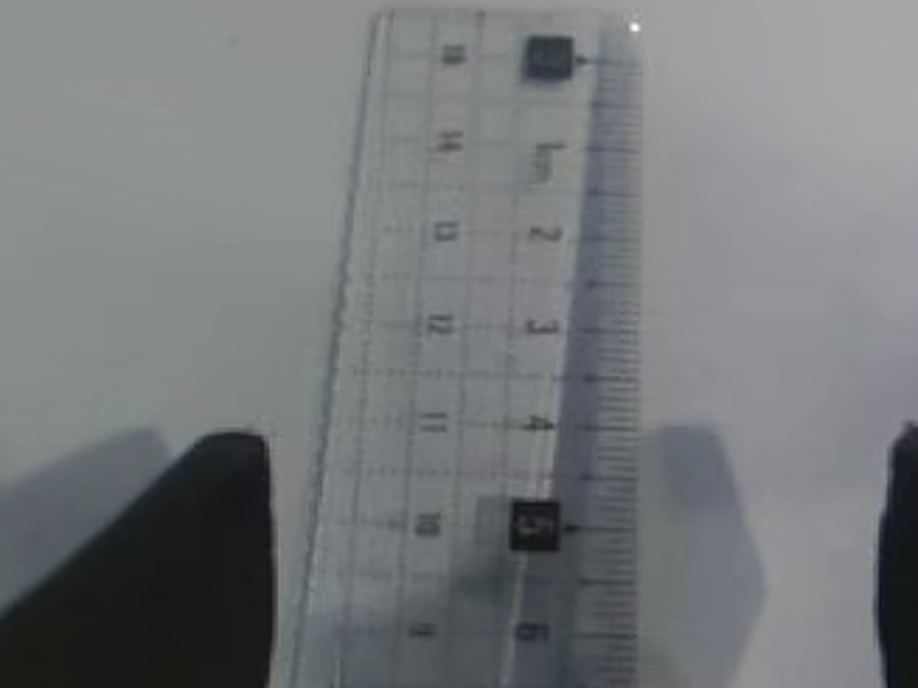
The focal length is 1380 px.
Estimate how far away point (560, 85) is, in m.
0.15
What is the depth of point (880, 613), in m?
0.12
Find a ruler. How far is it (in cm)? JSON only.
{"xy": [456, 666], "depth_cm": 13.9}
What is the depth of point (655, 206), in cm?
15.3
